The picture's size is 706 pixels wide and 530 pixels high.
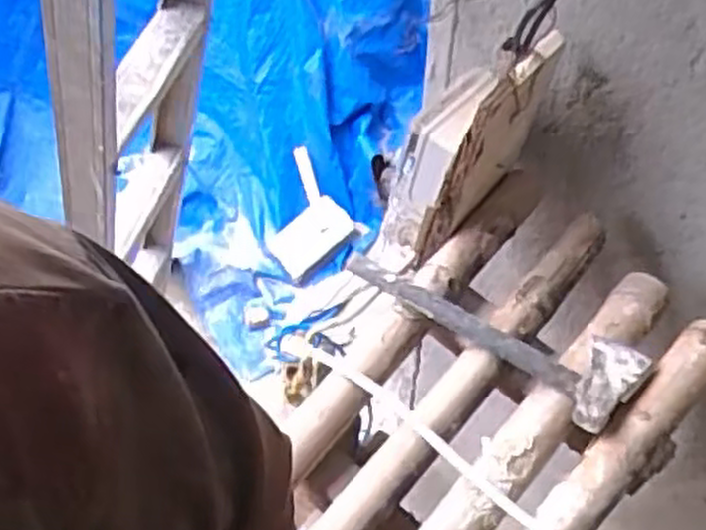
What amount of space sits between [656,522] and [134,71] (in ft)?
3.555

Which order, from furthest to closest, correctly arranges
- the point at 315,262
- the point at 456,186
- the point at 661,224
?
the point at 315,262 > the point at 661,224 > the point at 456,186

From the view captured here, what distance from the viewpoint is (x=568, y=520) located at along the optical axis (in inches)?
25.76

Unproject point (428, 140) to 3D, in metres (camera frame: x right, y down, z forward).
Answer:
(0.072, -0.119, 0.765)

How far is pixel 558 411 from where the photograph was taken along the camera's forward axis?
0.704 meters

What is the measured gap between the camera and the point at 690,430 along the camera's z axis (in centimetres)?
110.0

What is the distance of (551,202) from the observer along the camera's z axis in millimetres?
974

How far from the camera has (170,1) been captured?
130.1 cm

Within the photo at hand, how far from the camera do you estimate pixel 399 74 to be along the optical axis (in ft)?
9.526

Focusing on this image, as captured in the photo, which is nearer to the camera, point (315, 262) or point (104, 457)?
point (104, 457)

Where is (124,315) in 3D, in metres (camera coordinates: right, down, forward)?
(-0.069, 0.015, 0.238)

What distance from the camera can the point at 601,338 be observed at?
74.0cm

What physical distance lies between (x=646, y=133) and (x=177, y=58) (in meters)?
0.779

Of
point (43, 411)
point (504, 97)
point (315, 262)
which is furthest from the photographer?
point (315, 262)

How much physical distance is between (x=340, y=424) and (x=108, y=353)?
1.653 feet

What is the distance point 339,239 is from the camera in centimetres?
298.2

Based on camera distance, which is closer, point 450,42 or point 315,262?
point 450,42

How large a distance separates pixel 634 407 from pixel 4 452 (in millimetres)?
619

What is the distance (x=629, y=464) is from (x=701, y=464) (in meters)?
0.518

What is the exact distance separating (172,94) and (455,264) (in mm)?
921

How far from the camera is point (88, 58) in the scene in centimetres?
92.7

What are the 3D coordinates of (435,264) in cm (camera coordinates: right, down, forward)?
(8.2, -0.1, 79.8)

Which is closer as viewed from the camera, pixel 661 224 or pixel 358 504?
pixel 358 504
